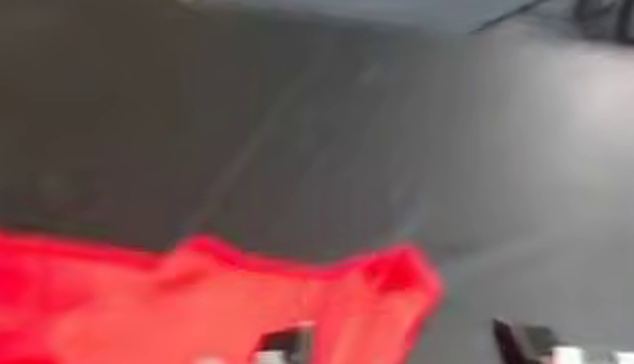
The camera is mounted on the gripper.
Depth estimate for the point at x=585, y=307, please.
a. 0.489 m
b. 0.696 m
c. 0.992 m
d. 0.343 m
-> d
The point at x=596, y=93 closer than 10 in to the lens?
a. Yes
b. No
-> b
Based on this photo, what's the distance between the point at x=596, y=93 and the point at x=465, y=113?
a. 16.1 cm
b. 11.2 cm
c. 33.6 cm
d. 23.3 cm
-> b
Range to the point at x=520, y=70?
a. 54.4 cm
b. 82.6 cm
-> a
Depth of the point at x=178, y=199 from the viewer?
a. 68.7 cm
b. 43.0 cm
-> b
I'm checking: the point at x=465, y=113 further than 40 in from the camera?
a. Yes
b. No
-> b
